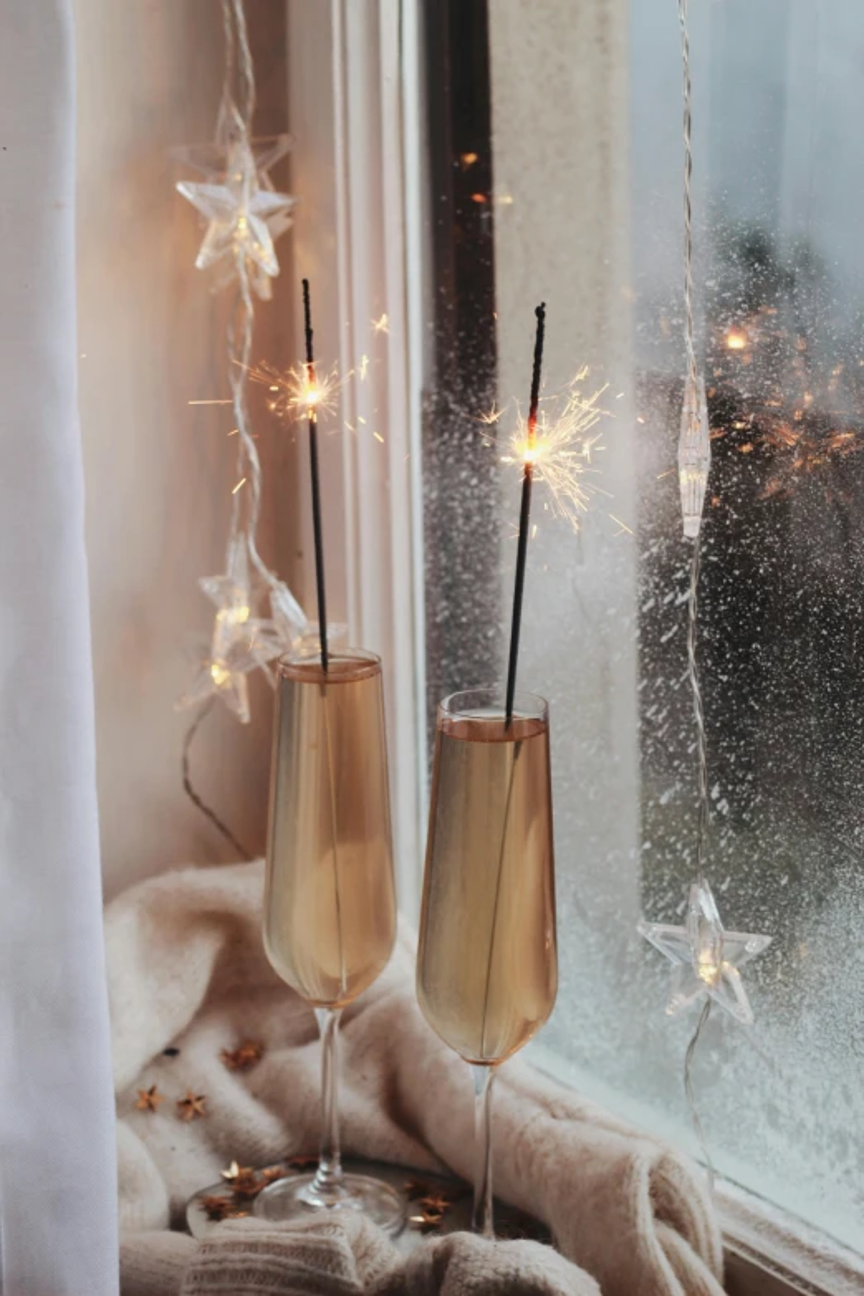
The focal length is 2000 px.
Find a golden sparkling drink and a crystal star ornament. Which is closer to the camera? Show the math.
Golden sparkling drink: pixel (487, 888), depth ≈ 75.7 cm
Crystal star ornament: pixel (240, 209), depth ≈ 95.7 cm
Compare the depths: 75.7 < 95.7
Answer: golden sparkling drink
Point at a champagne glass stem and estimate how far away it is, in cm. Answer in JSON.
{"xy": [330, 1104], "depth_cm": 85.3}
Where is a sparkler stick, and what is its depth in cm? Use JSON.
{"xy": [525, 507], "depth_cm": 74.6}
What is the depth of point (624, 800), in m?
0.897
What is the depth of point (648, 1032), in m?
0.895
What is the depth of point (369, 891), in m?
0.823
